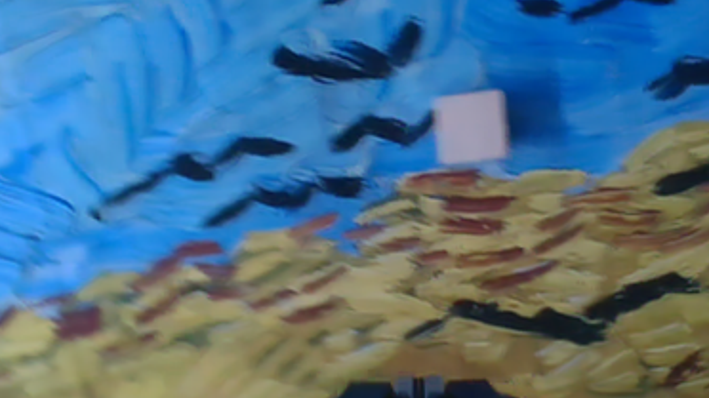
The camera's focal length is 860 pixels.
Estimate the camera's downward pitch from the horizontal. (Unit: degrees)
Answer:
79
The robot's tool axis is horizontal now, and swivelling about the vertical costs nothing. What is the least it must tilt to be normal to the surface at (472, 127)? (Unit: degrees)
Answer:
83
